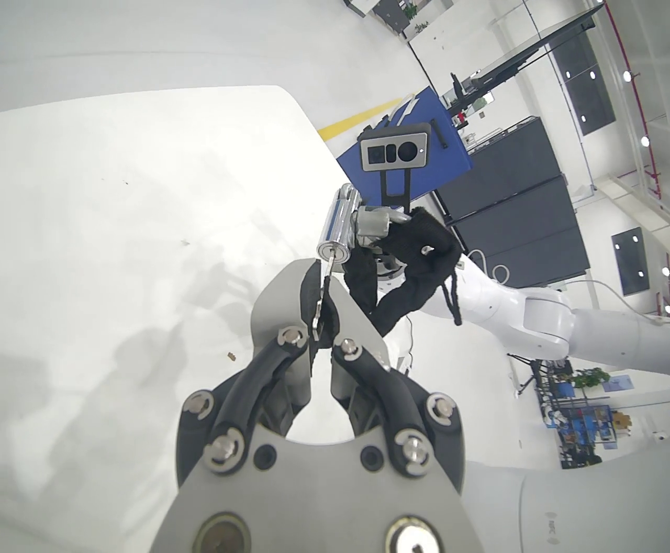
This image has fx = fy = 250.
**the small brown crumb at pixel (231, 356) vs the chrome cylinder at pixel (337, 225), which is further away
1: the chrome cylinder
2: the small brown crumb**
2

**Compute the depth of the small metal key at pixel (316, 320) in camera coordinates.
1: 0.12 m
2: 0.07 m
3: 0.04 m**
1

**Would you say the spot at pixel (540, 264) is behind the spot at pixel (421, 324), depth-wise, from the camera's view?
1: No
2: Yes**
2

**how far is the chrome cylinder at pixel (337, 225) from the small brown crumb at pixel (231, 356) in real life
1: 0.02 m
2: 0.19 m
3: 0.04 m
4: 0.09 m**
2

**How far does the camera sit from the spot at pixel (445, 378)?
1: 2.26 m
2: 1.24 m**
1

